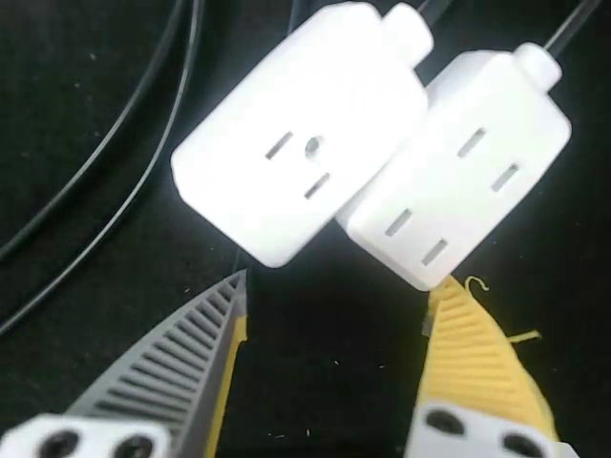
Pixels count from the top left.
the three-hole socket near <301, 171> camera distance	8.8 centimeters
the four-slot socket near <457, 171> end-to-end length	5.7 centimeters
